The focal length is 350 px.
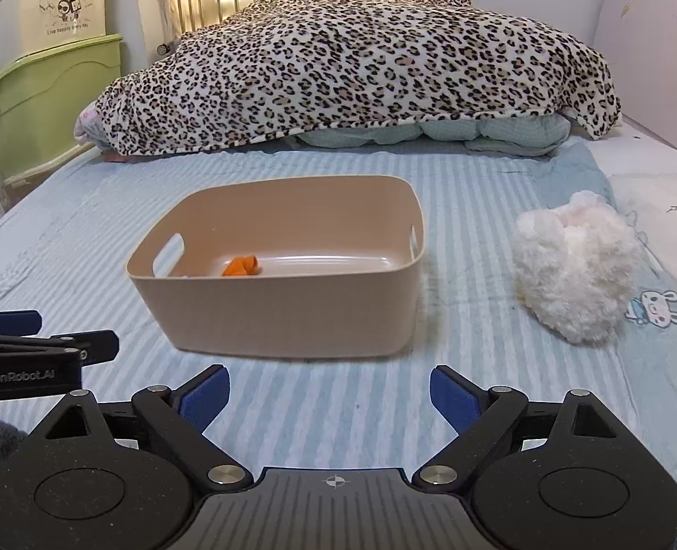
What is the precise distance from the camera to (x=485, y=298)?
15.88 inches

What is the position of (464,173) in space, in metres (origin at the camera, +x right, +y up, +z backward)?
(0.256, 0.208, -0.683)

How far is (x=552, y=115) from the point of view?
69.3cm

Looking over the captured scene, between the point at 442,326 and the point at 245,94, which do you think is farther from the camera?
the point at 245,94

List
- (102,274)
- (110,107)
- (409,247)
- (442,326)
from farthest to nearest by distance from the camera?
(110,107), (102,274), (409,247), (442,326)

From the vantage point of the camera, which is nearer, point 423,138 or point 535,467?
point 535,467

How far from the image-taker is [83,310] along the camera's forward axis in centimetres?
42.9

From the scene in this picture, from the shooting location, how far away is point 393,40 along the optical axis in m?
0.664

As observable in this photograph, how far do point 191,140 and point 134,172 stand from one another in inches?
7.42

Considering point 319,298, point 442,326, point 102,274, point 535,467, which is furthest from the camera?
point 102,274

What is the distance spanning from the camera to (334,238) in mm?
477

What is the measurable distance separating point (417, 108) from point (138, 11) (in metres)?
1.441

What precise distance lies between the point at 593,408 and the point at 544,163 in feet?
2.729

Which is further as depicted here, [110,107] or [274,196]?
[110,107]

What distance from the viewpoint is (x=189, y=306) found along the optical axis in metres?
0.309

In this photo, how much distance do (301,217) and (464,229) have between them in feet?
0.816

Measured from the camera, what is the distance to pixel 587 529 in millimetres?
35

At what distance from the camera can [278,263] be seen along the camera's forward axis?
48.9 cm

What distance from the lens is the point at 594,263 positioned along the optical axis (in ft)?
0.968

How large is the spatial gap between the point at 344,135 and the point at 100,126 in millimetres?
771

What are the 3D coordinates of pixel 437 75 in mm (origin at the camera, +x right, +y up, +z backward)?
(216, 435, -674)

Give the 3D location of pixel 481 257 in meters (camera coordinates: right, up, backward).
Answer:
(0.194, 0.024, -0.463)

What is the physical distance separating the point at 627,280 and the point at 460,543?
1.165ft
